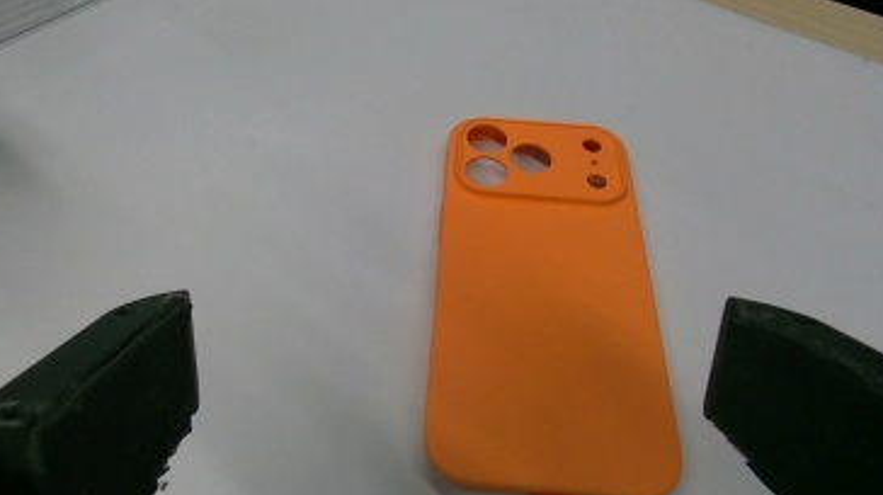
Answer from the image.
Looking at the picture, what's the actual width of the orange silicone phone case at (x=554, y=420)? About 7.4 centimetres, judging by the image.
